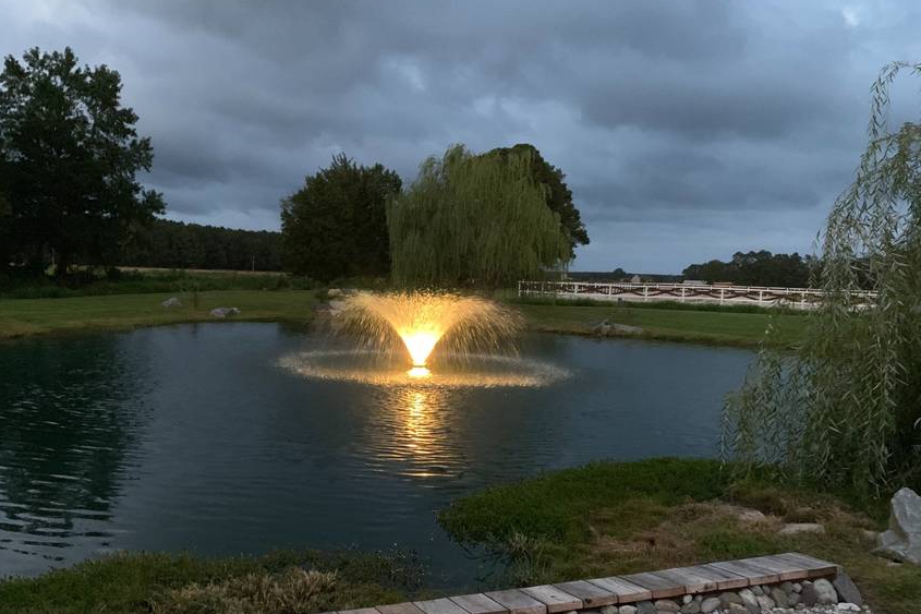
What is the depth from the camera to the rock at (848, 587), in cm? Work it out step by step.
Edge pixels: (840, 569), (857, 605)
Actual span across the view: about 28.5 cm
Span in pixels = sqrt((857 - 840)^2 + (605 - 569)^2) = 40 px
Focal length: about 720 px
Depth = focal length * actual span / span in pixels = 720 * 28.5 / 40 = 513.0 cm
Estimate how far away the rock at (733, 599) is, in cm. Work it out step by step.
Edge pixels: (718, 597), (745, 605)
Actual span across the view: about 19.8 cm
Span in pixels = sqrt((745 - 718)^2 + (605 - 597)^2) = 28 px
Depth = focal length * actual span / span in pixels = 720 * 19.8 / 28 = 509.1 cm
